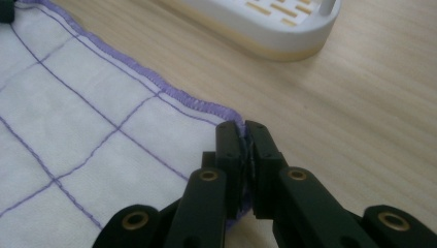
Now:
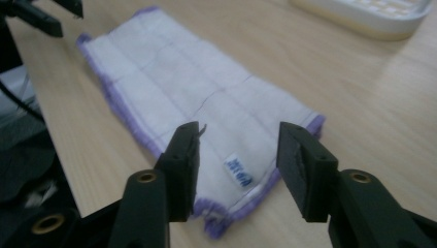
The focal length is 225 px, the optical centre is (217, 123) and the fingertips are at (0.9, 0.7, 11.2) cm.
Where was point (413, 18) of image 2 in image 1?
[316, 27]
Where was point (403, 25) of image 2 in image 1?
[301, 39]
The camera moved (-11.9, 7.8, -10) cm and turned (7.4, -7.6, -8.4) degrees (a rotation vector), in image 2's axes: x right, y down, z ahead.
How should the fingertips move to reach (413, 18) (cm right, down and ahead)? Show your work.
Same point in image 1: (316, 27)
Lens distortion: small
Without the rotation = (316, 27) rotated by (-7.4, 7.6, 8.4) degrees = (360, 72)
Parallax in y = 72 - 18 = 54 px
Pixels from centre = 72 - 123 = -51 px
Depth = (focal length * move down - pixels from centre * move ahead) / parallax = (225 * 7.8 - (-51) * (-10)) / 54 = (1755 - 510) / 54 = 1245 / 54 = 23.1 cm
Right of the camera ~ 20.3 cm
Down from the camera ~ -10.9 cm
From the fingertips = (right, down, depth) - fingertips = (20.3, -10.9, 23.1) - (0.9, 0.7, 11.2) = (19.4, -11.6, 11.9) cm
Between the fingers? no
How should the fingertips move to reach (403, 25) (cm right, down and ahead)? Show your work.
Same point in image 1: (301, 39)
Lens distortion: small
Without the rotation = (301, 39) rotated by (-7.4, 7.6, 8.4) degrees = (343, 82)
Parallax in x = 343 - 403 = -60 px
Pixels from centre = 343 - 217 = 126 px
Depth = (focal length * move right - pixels from centre * move ahead) / parallax = (225 * (-11.9) - 126 * (-10)) / (-60) = (-2677.5 - (-1260)) / (-60) = -1417.5 / (-60) = 23.6 cm
Right of the camera ~ 19.6 cm
Down from the camera ~ -10.5 cm
From the fingertips = (right, down, depth) - fingertips = (19.6, -10.5, 23.6) - (0.9, 0.7, 11.2) = (18.7, -11.2, 12.4) cm
Between the fingers? no
